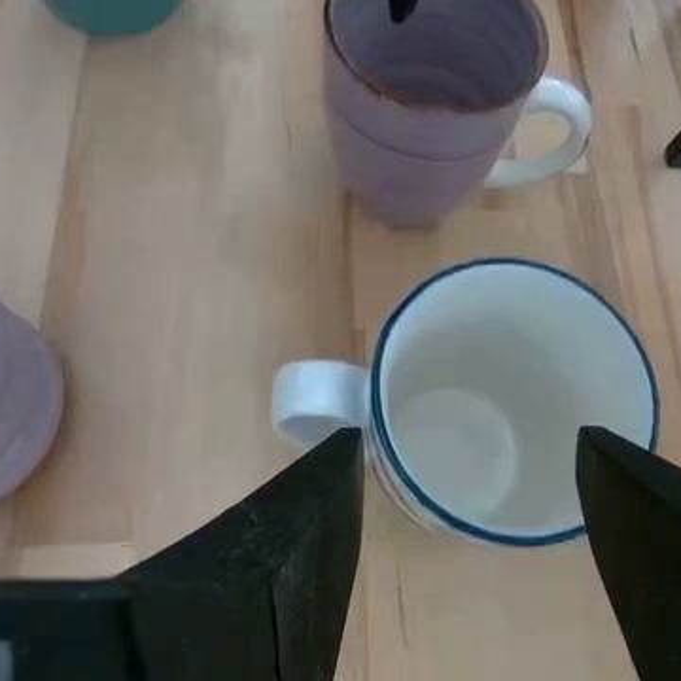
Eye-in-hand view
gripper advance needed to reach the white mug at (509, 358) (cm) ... 12.9
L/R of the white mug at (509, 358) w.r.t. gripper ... right
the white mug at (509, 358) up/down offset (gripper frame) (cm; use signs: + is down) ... 3.5
